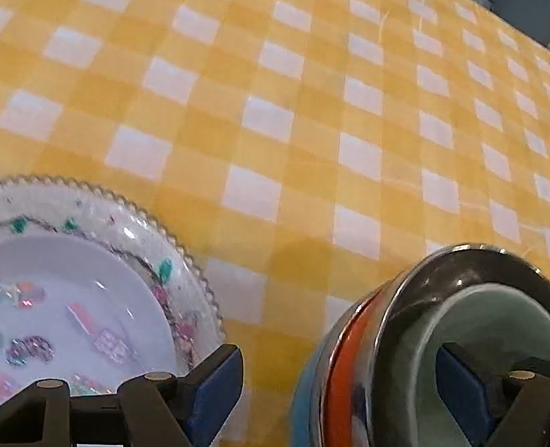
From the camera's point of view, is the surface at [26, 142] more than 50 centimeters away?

No

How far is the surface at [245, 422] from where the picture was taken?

19.8 centimeters

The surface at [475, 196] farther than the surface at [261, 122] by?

4.9 centimeters

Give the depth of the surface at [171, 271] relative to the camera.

20.0 centimeters

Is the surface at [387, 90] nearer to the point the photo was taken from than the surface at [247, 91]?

No

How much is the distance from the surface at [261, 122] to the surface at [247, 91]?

2.3 centimeters

